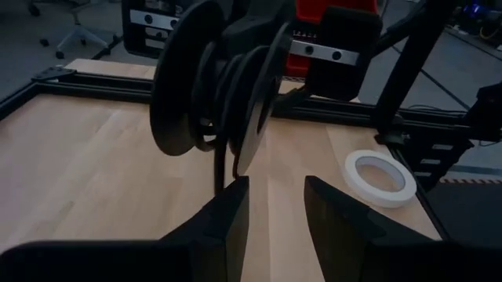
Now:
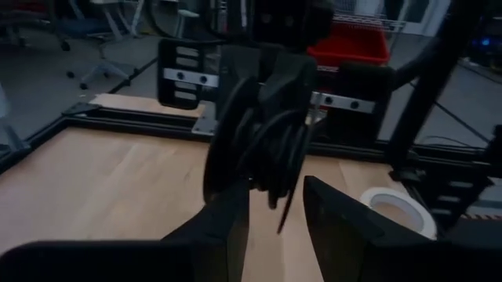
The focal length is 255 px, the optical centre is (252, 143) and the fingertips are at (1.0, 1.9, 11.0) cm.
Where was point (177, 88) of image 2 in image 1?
[148, 35]
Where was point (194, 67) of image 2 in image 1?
[165, 11]
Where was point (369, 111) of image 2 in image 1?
[353, 63]
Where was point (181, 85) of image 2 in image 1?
[152, 32]
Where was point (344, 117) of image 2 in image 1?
[326, 69]
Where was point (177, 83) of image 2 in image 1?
[147, 29]
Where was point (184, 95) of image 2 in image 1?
[155, 44]
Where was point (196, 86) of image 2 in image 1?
[167, 33]
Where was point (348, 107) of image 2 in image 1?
[330, 58]
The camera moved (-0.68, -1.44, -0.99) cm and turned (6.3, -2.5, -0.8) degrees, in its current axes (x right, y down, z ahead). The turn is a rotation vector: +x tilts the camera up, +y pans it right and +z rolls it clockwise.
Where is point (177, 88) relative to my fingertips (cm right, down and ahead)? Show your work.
In image 1: (148, 35)
Lens distortion: small
Without the rotation = (148, 35) rotated by (-6.3, 2.5, 0.8) degrees = (166, 67)
Shift in y = 67 - 88 = -21 px
Pixels from centre = 67 - 143 = -76 px
Depth = (focal length * move down - pixels from centre * move ahead) / shift = (255 * (-1.44) - (-76) * (-0.99)) / (-21) = (-367.2 - 75.24) / (-21) = -442.44 / (-21) = 21.1 cm
Right of the camera = (x - centre x) * depth / focal length = (177 - 252) * 21.1 / 255 = -6.2 cm
Down from the camera = (y - centre y) * depth / focal length = (88 - 143) * 21.1 / 255 = -4.6 cm
From the fingertips = (right, down, depth) - fingertips = (-6.2, -4.6, 21.1) - (1.0, 1.9, 11.0) = (-7.2, -6.5, 10.1) cm
Between the fingers? no
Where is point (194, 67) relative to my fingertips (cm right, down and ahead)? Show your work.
In image 1: (165, 11)
Lens distortion: small
Without the rotation = (165, 11) rotated by (-6.3, 2.5, 0.8) degrees = (183, 45)
Shift in y = 45 - 67 = -22 px
Pixels from centre = 45 - 143 = -98 px
Depth = (focal length * move down - pixels from centre * move ahead) / shift = (255 * (-1.44) - (-98) * (-0.99)) / (-22) = (-367.2 - 97.02) / (-22) = -464.22 / (-22) = 21.1 cm
Right of the camera = (x - centre x) * depth / focal length = (194 - 252) * 21.1 / 255 = -4.8 cm
Down from the camera = (y - centre y) * depth / focal length = (67 - 143) * 21.1 / 255 = -6.3 cm
From the fingertips = (right, down, depth) - fingertips = (-4.8, -6.3, 21.1) - (1.0, 1.9, 11.0) = (-5.8, -8.2, 10.1) cm
Between the fingers? no
